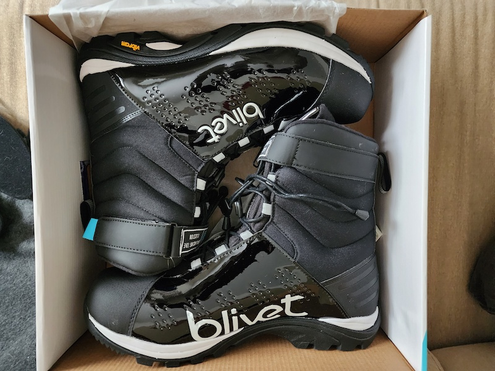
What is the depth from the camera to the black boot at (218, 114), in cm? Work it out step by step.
Edges: (81, 98), (372, 98)
Actual size across the view ≈ 31.0 cm
Size in pixels = 372 - 81 = 291 px
Focal length ≈ 330 px
Distance from the camera = focal length × actual size / size in pixels = 330 × 31.0 / 291 = 35.2 cm
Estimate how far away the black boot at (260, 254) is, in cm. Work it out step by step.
Edges: (114, 349), (374, 140)
Actual size across the view ≈ 35.9 cm
Size in pixels = √((374 - 114)² + (349 - 140)²) = 334 px
Distance from the camera = focal length × actual size / size in pixels = 330 × 35.9 / 334 = 35.5 cm
